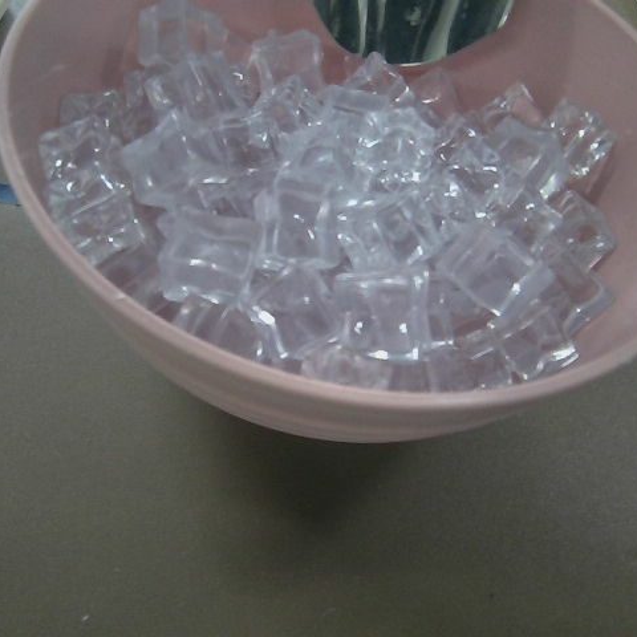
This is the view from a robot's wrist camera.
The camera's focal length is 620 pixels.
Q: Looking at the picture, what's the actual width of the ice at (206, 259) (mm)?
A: 27 mm
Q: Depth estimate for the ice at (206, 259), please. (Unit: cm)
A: 17.5 cm
